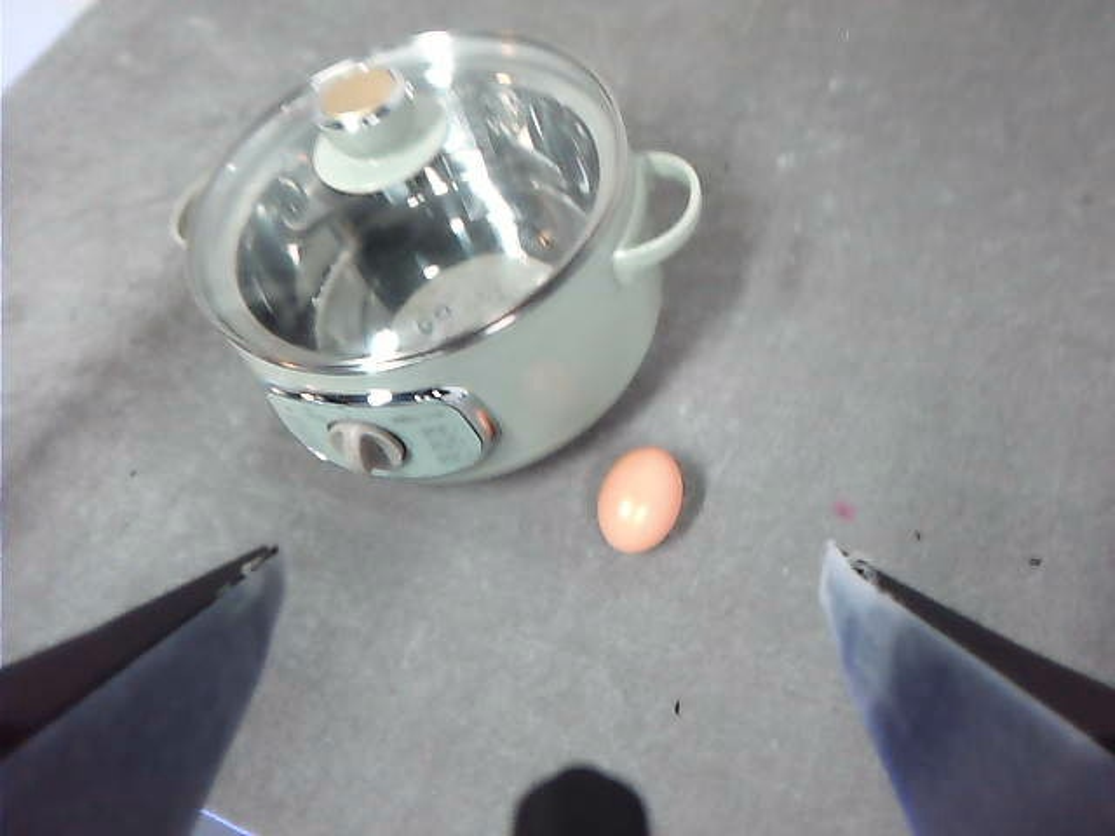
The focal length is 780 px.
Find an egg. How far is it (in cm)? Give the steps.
Location: (640, 502)
Opposite edges: (640, 448), (640, 552)
Size in the image = 552 − 448 = 104 px
Real size ≈ 5.5 cm
Distance from the camera = focal length × real size ÷ size in the image = 780 × 5.5 ÷ 104 = 41.2 cm
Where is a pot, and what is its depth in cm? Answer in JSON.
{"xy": [457, 296], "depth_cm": 51.1}
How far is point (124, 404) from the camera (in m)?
0.564
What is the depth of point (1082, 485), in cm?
39.0
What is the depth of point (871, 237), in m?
0.496
